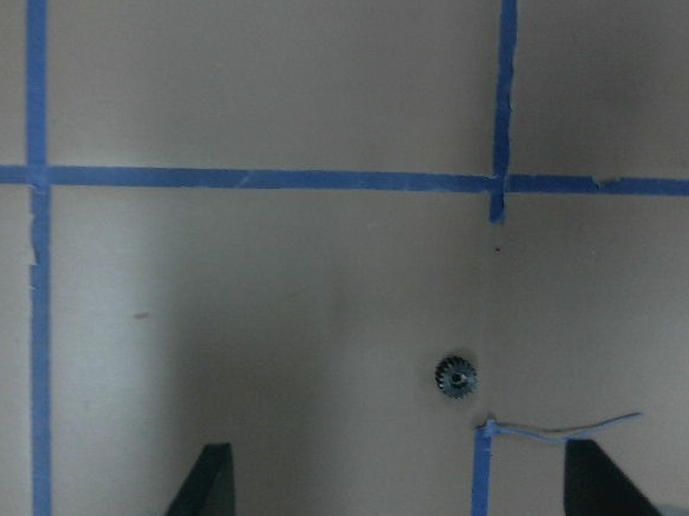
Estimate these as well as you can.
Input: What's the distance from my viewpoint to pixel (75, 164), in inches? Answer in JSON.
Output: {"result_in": 11.1}
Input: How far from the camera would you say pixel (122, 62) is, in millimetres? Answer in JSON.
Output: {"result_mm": 281}
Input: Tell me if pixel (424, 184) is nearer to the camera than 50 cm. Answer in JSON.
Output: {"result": true}
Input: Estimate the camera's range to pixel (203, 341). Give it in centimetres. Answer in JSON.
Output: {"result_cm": 29.5}
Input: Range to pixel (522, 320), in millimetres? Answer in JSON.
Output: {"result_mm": 310}
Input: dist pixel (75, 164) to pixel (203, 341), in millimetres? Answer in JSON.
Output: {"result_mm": 113}
